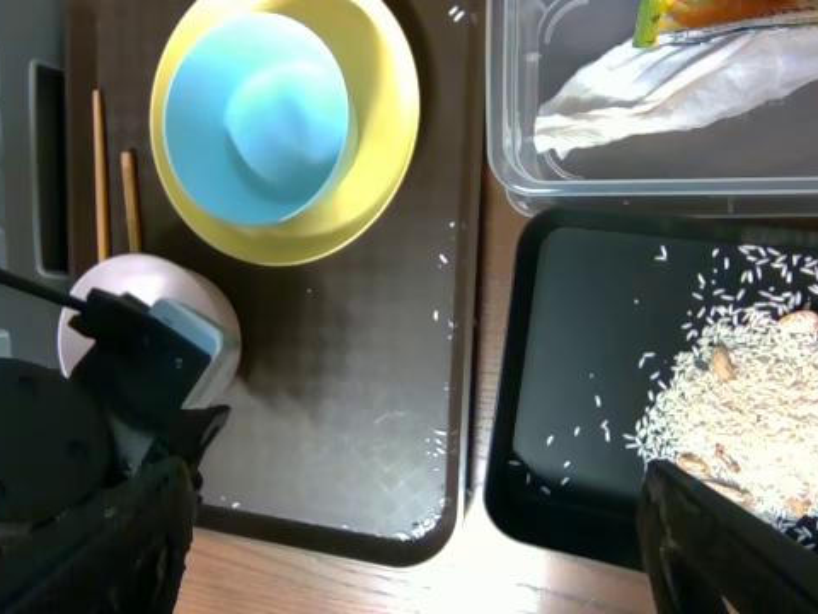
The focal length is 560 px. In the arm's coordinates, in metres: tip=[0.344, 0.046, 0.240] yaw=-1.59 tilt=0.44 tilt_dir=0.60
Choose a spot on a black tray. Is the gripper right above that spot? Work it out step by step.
Black tray: at (602, 299)
Where the gripper would land: (519, 334)
Gap right in the image ≈ 0.047 m
Gap up in the image ≈ 0.023 m
Image right, in the arm's axes = (cos(yaw), sin(yaw)) = (cos(-1.59), sin(-1.59)) = (-0.019, -1.000)
Image up, in the arm's axes = (-sin(yaw), cos(yaw)) = (1.000, -0.019)
Move = gap right × image right + gap up × image up = 0.047 × (-0.019, -1.000) + 0.023 × (1.000, -0.019) = (0.022, -0.047) m
New position = tip + move = (0.344, 0.046) + (0.022, -0.047) = (0.366, -0.001) m
Distance to move = √(0.022² + (-0.047)²) = 0.052 m
Lined up (within 0.02 m)? 0.052 ≥ 0.02, so no
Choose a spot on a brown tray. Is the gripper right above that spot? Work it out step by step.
Brown tray: at (336, 459)
Where the gripper would land: (519, 334)
Gap right in the image ≈ -0.120 m
Gap up in the image ≈ -0.091 m
Image right, in the arm's axes = (cos(yaw), sin(yaw)) = (cos(-1.59), sin(-1.59)) = (-0.019, -1.000)
Image up, in the arm's axes = (-sin(yaw), cos(yaw)) = (1.000, -0.019)
Move = gap right × image right + gap up × image up = -0.120 × (-0.019, -1.000) + (-0.091) × (1.000, -0.019) = (-0.089, 0.122) m
New position = tip + move = (0.344, 0.046) + (-0.089, 0.122) = (0.255, 0.168) m
Distance to move = √((-0.089)² + 0.122²) = 0.151 m
Lined up (within 0.02 m)? 0.151 ≥ 0.02, so no
